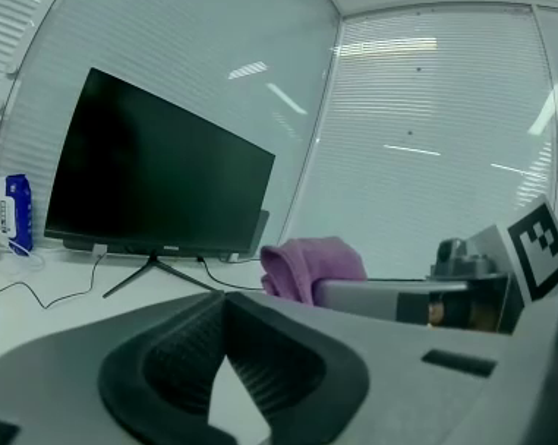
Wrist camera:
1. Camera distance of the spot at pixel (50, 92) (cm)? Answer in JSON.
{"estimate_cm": 29.2}
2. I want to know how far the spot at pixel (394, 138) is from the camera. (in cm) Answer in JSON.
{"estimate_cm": 100.4}
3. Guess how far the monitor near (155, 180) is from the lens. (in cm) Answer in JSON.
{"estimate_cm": 45.7}
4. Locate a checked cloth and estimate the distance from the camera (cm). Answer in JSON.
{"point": null, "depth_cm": null}
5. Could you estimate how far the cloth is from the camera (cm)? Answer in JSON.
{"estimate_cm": 17.6}
